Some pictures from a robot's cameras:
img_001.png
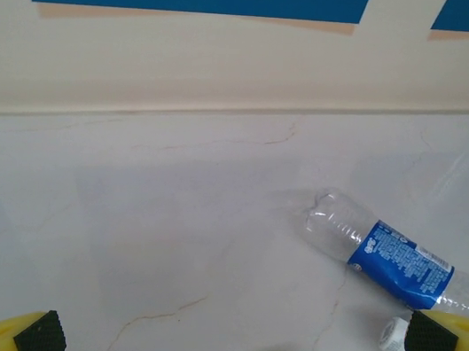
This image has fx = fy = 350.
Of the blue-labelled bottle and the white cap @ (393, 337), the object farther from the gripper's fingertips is the blue-labelled bottle.
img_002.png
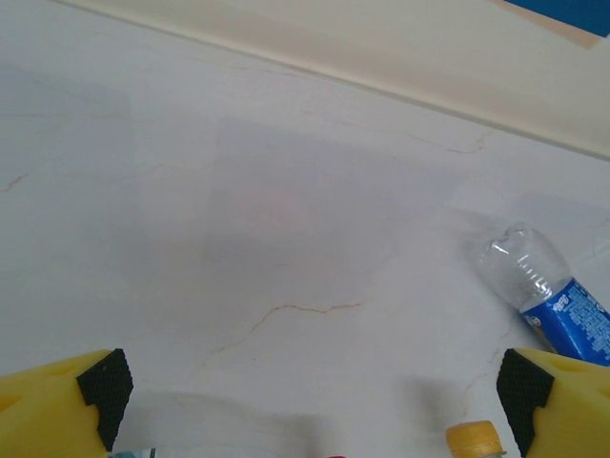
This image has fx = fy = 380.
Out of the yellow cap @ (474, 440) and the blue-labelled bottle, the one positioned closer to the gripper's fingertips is the yellow cap.
